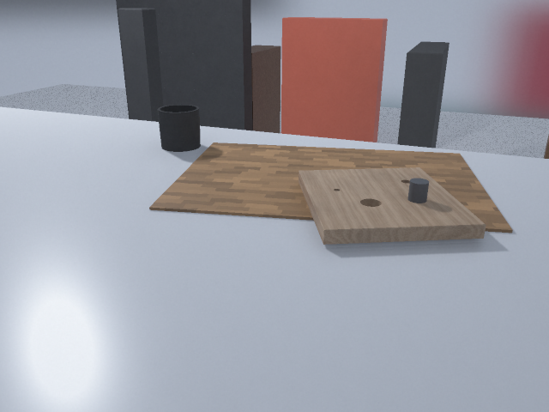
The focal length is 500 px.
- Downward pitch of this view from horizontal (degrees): 23 degrees
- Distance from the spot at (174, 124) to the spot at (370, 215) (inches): 11 in
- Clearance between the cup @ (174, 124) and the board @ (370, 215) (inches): 7 in
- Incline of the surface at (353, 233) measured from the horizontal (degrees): 88 degrees
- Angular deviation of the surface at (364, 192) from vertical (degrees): 90 degrees
